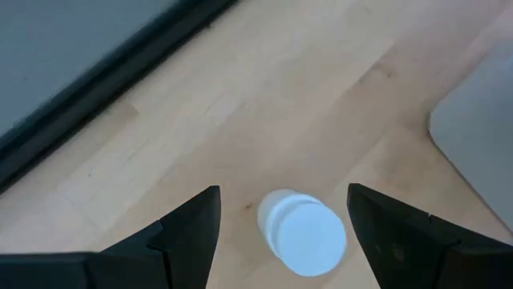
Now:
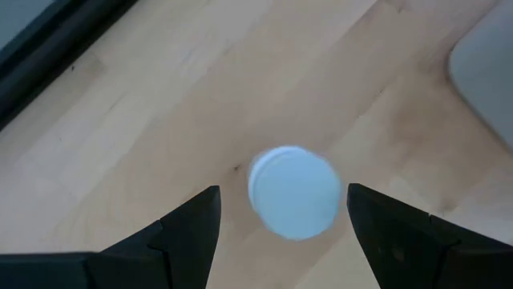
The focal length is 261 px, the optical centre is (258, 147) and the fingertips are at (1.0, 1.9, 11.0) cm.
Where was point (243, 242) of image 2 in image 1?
[252, 273]
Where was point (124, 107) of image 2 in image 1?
[150, 150]
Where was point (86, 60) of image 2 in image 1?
[119, 106]
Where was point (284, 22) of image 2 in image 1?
[292, 82]
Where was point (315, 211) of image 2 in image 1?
[325, 252]
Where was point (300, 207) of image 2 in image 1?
[313, 248]
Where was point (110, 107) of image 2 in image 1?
[137, 149]
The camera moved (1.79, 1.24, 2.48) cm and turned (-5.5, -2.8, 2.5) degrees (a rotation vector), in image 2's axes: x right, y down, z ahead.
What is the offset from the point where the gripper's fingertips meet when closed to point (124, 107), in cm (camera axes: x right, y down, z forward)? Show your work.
In image 1: (150, 150)
Lens distortion: small
Without the rotation = (150, 150) rotated by (5.5, 2.8, -2.5) degrees = (164, 129)
Shift in x = 164 - 124 = 40 px
Pixels from centre = 164 - 258 = -94 px
Depth = (focal length * move right - pixels from centre * move ahead) / shift = (261 * 1.79 - (-94) * 2.48) / 40 = (467.19 - (-233.12)) / 40 = 700.31 / 40 = 17.5 cm
Right of the camera = (x - centre x) * depth / focal length = (124 - 258) * 17.5 / 261 = -9.0 cm
Down from the camera = (y - centre y) * depth / focal length = (107 - 147) * 17.5 / 261 = -2.7 cm
From the fingertips = (right, down, depth) - fingertips = (-9.0, -2.7, 17.5) - (1.0, 1.9, 11.0) = (-10.0, -4.6, 6.5) cm
If I closed now, would that point be between the fingertips? no
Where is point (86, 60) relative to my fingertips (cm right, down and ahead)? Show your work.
In image 1: (119, 106)
Lens distortion: small
Without the rotation = (119, 106) rotated by (5.5, 2.8, -2.5) degrees = (130, 87)
Shift in x = 130 - 86 = 44 px
Pixels from centre = 130 - 258 = -128 px
Depth = (focal length * move right - pixels from centre * move ahead) / shift = (261 * 1.79 - (-128) * 2.48) / 44 = (467.19 - (-317.44)) / 44 = 784.63 / 44 = 17.8 cm
Right of the camera ≈ -11.9 cm
Down from the camera ≈ -6.0 cm
From the fingertips = (right, down, depth) - fingertips = (-11.9, -6.0, 17.8) - (1.0, 1.9, 11.0) = (-12.9, -7.9, 6.8) cm
If I closed now, would that point be between the fingertips? no
